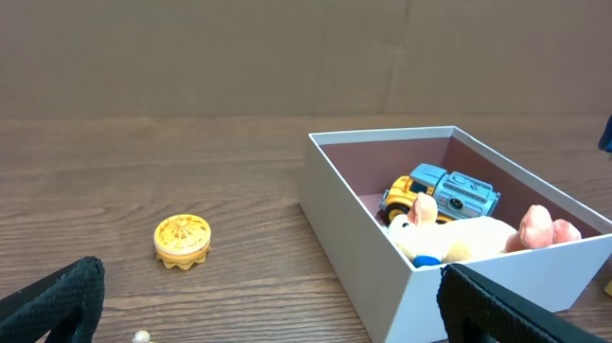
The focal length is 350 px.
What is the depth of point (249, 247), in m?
0.343
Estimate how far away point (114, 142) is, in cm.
50.5
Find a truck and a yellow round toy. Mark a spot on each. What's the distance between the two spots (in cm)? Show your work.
Truck: pixel (467, 198), depth ~ 32.9 cm
Yellow round toy: pixel (184, 231), depth ~ 31.8 cm
Offset in the image plane ~ 27.0 cm
Depth offset = 32.9 - 31.8 = 1.1 cm
Straight-line distance = sqrt(offset in the image plane**2 + depth offset**2) = sqrt(27.0**2 + 1.1**2) = 27.0 cm
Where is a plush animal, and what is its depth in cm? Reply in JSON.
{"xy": [478, 237], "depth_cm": 28.6}
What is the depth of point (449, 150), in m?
0.418
